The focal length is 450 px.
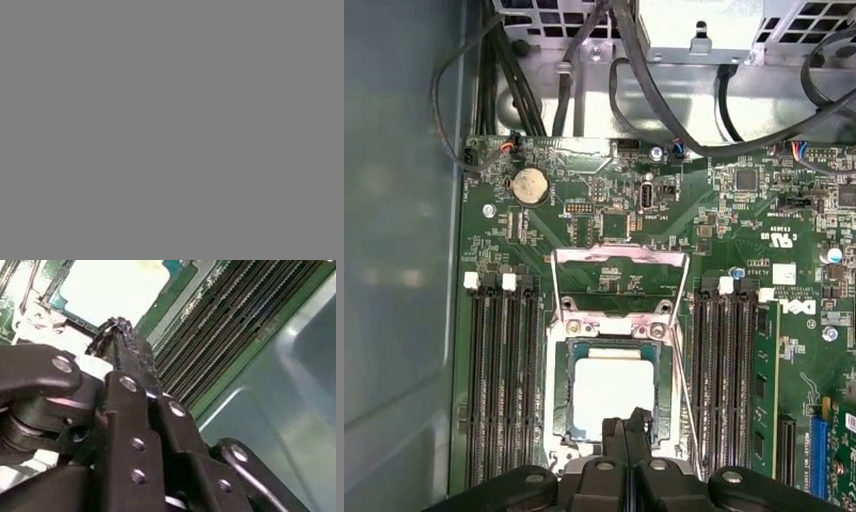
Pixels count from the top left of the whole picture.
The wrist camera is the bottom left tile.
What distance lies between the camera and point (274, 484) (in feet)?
0.408

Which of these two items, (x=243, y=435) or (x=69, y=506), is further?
(x=243, y=435)

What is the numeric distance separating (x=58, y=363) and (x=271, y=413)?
0.142m

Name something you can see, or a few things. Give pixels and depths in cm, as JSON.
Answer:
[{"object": "cpu", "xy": [113, 276], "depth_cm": 21.3}]

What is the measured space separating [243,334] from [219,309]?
2.0cm

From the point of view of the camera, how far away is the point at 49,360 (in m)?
0.112

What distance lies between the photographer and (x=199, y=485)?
9.8cm

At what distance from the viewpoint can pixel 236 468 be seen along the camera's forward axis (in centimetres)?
12.2

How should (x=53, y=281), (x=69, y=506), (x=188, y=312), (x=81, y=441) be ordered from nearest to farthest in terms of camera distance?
(x=69, y=506)
(x=81, y=441)
(x=53, y=281)
(x=188, y=312)

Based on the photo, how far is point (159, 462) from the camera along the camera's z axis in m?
0.095

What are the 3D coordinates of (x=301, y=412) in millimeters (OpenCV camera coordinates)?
(60, 12, 215)

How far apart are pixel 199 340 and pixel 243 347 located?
0.024 m

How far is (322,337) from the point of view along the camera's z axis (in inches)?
9.10

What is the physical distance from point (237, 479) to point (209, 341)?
0.148 metres

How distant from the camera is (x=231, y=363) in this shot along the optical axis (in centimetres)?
25.6

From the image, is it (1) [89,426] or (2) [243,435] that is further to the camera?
(2) [243,435]

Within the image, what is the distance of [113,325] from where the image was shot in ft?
0.553

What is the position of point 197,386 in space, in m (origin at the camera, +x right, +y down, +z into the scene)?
(0.016, 0.000, 0.262)
